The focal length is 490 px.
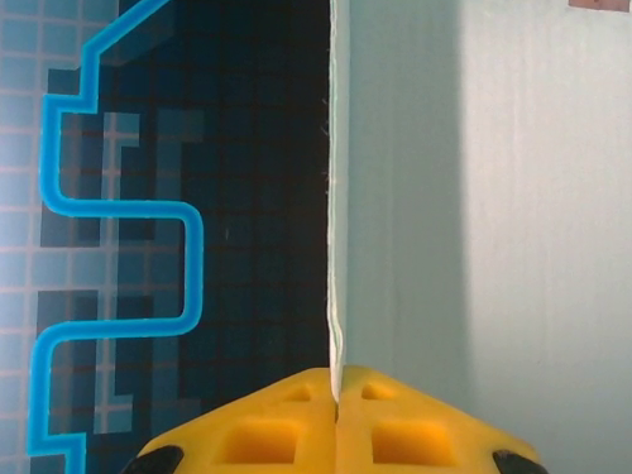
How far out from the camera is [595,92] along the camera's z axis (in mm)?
120

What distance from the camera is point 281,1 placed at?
53.2 centimetres

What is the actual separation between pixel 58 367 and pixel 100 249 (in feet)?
0.38

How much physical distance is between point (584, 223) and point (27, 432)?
1.670 ft

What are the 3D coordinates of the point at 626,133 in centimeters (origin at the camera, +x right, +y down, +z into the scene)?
(7.9, -2.6, 12.1)

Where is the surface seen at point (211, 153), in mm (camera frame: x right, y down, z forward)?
(-107, -86, 508)

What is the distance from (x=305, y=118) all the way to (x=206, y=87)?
108 millimetres

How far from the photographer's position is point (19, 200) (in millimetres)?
469

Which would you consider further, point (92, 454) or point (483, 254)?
point (92, 454)

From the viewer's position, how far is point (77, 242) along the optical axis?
47.8cm

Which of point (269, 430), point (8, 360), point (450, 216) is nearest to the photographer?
point (269, 430)

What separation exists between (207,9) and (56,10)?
5.83 inches

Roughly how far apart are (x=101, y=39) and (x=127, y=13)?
0.04 m

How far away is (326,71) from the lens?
53.8cm

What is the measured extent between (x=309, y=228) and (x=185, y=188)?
0.437ft

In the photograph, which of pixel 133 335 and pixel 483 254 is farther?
pixel 133 335

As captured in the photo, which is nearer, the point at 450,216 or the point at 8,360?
the point at 450,216

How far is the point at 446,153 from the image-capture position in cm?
11.3

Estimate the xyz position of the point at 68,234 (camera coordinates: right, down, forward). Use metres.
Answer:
(-0.236, -0.003, 0.476)

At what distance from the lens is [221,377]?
49.8 centimetres

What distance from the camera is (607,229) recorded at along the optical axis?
119mm

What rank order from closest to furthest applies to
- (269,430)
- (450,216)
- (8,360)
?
(269,430)
(450,216)
(8,360)

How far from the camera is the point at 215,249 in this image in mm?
503
